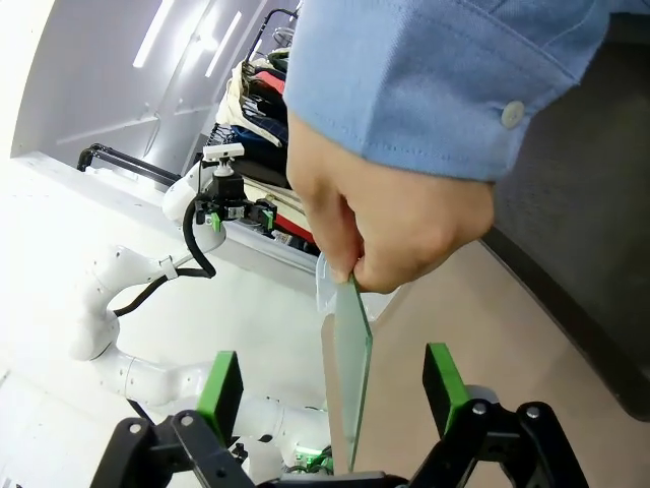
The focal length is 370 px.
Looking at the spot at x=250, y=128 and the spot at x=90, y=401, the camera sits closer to the spot at x=250, y=128.
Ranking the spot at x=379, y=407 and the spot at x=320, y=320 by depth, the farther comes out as the spot at x=320, y=320.
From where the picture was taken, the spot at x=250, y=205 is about 0.7 m away.
